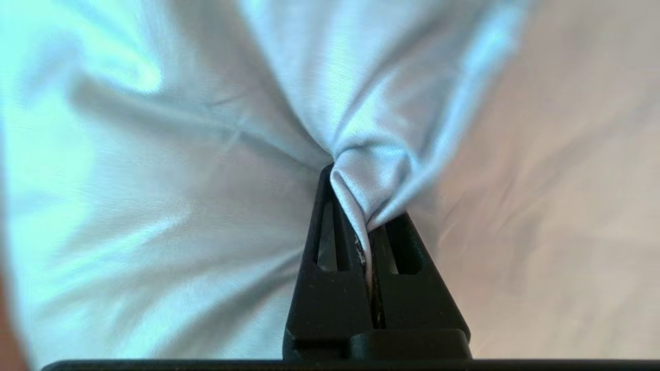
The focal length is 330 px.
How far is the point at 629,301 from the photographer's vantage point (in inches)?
7.97

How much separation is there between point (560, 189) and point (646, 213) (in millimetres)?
49

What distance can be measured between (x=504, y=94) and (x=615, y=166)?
3.20 inches

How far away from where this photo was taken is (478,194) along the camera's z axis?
22.6 centimetres

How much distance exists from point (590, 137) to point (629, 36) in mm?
65

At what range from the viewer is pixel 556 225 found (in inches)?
8.39

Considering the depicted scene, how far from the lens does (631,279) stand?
0.663ft

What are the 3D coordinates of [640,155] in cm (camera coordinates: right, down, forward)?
(19.1, -1.9, 20.0)

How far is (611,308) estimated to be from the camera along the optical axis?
0.20 m

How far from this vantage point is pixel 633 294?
202 mm

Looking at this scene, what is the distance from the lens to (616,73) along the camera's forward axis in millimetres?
202

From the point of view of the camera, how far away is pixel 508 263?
22.2cm

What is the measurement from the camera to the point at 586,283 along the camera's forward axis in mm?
209

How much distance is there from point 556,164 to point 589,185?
0.90 inches

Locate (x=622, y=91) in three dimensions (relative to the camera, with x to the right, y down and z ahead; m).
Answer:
(0.182, -0.060, 0.202)

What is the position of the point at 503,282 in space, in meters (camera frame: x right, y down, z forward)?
(0.118, 0.065, 0.223)

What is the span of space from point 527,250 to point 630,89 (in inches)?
4.63

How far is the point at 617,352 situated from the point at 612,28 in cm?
20.4
